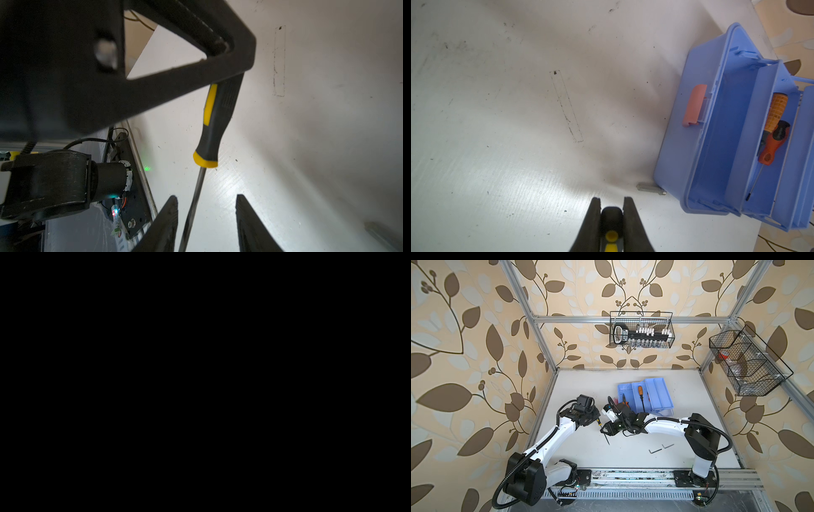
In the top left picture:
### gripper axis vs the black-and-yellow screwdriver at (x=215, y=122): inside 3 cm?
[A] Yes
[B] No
B

